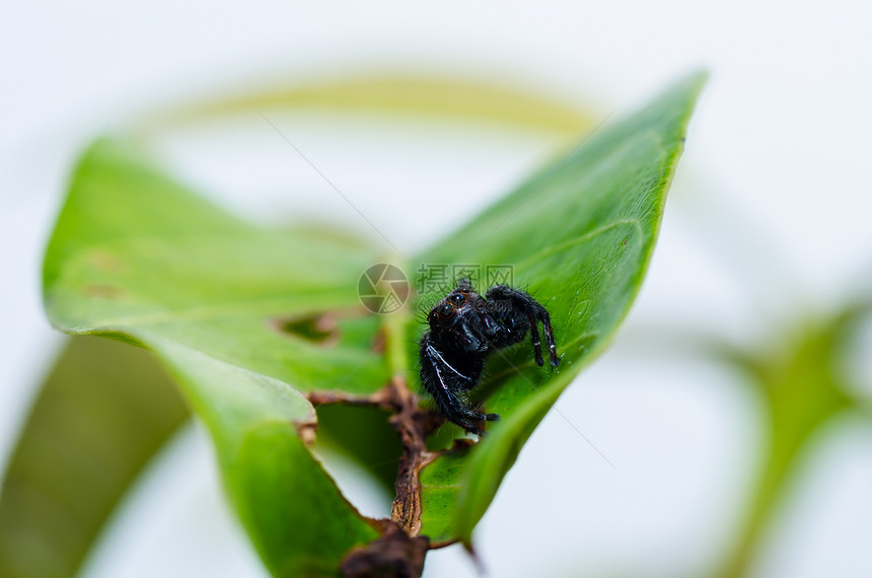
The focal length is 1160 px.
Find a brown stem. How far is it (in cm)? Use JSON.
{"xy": [408, 485], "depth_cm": 6.5}
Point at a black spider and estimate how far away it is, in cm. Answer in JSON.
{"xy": [475, 342], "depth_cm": 7.9}
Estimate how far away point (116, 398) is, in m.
0.113
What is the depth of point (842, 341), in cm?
11.9
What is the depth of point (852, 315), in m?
0.116
